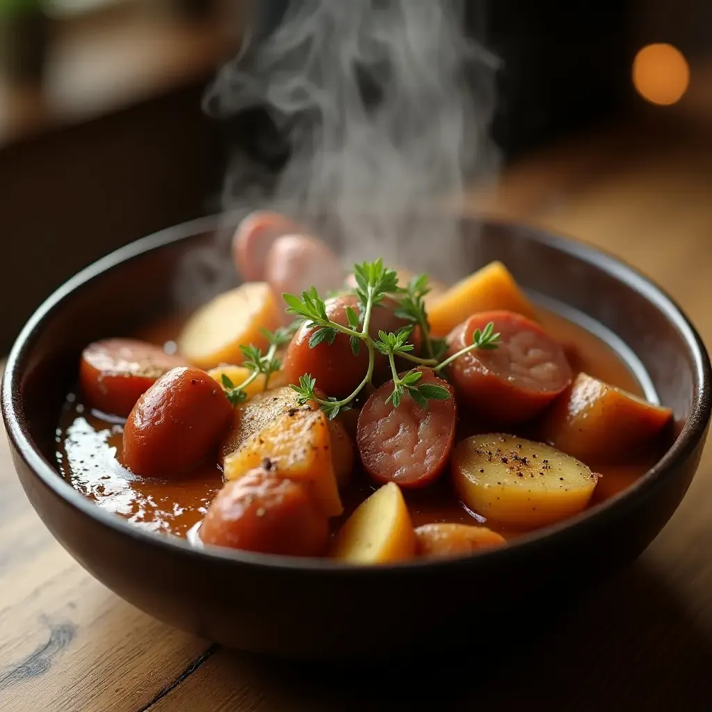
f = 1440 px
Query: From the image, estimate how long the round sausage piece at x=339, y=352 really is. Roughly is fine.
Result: 0.03 m.
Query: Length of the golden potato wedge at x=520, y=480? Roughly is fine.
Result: 0.04 m.
